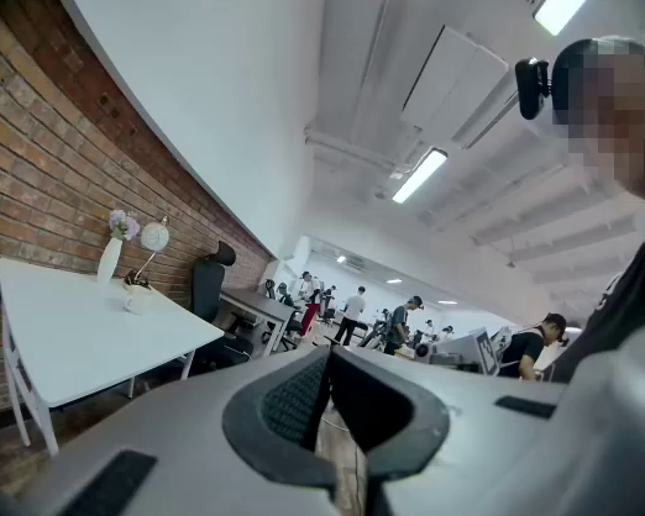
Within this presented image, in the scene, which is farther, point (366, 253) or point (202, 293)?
point (366, 253)

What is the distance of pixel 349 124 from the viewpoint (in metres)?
2.099

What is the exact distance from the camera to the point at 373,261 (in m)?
3.706

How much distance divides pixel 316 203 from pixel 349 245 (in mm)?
1115

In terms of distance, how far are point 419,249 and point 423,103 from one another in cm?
307.6

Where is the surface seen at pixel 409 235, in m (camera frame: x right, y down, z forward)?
(1.870, -0.491, 3.755)

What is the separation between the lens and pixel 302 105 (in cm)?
156.9

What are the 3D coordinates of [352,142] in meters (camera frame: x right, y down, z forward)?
(0.426, -1.666, 2.400)

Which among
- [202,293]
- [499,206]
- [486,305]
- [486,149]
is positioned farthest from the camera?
[486,305]

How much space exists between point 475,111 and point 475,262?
3.786m

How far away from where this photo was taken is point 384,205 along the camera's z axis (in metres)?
3.642

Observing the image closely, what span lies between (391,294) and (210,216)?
4.747 meters

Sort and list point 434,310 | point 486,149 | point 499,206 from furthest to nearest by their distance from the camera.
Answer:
point 434,310, point 499,206, point 486,149

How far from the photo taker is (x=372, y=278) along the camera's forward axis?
16.138ft

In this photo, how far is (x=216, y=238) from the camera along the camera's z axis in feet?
5.010

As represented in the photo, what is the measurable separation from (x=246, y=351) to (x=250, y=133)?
167.5 cm

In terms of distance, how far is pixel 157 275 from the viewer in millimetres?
974

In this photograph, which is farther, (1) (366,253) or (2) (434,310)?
(2) (434,310)

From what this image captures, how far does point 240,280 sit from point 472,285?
15.593 feet

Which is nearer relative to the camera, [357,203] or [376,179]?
[376,179]

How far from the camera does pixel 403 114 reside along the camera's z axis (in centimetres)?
134.4

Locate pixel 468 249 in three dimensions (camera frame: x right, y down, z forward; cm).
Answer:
(344.0, -18.0, 369.3)

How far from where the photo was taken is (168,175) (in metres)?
0.798
